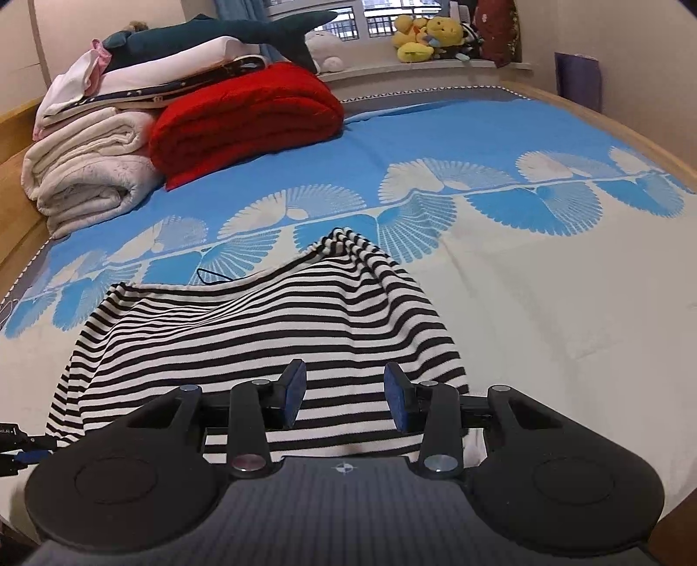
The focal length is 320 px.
Prompt: Give a pixel on a folded red blanket, and its distance along the optical axis in inches. Don't guess: give missing if it isn't shown.
Response: (248, 117), 29.2 in

